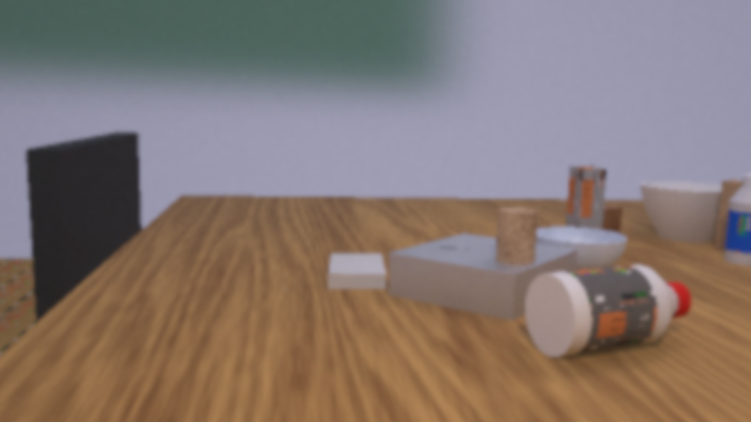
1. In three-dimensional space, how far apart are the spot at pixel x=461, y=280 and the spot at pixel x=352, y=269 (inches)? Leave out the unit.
5
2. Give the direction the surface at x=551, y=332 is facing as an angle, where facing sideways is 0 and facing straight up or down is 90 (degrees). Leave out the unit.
0
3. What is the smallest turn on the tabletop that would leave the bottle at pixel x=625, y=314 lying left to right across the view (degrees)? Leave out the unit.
23
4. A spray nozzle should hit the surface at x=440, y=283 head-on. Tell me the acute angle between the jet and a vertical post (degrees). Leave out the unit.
90
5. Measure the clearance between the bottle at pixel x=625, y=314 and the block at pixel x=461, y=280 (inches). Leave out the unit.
2
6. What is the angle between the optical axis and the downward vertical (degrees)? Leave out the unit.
82
